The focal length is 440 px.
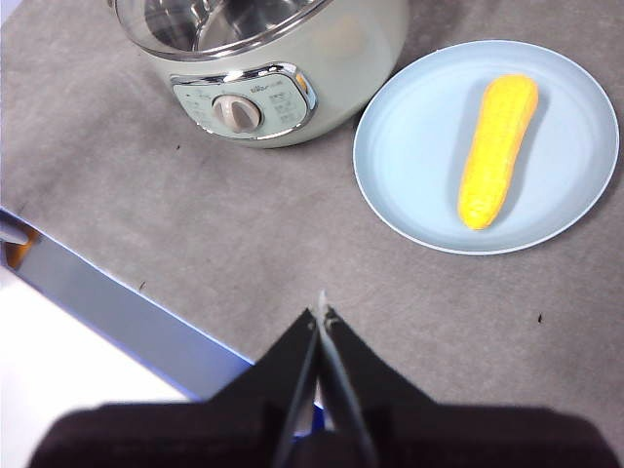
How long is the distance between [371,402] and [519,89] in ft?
1.100

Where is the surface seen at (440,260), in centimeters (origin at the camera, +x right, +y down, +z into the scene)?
(9.6, 2.3, 35.1)

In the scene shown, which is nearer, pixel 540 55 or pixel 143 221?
pixel 540 55

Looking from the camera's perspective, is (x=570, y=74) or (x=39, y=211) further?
(x=39, y=211)

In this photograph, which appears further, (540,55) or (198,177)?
(198,177)

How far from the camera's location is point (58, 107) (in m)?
0.584

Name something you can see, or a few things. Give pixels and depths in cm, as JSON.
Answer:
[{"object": "plate", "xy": [409, 147], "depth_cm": 39.6}, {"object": "mint-green steamer", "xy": [341, 58], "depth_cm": 35.1}]

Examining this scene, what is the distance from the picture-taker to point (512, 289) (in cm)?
32.7

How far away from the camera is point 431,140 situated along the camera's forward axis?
1.287 feet

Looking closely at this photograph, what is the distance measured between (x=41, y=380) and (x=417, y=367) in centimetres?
37.1

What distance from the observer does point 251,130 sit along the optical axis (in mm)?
373

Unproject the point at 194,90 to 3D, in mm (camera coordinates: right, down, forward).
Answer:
(-101, -115, 355)

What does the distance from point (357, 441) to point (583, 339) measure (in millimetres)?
285

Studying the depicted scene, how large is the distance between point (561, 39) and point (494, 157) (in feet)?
0.532

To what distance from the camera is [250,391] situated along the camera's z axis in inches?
3.24

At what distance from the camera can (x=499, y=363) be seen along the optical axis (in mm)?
310

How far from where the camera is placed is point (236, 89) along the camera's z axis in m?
0.341

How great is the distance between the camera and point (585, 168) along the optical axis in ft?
1.115
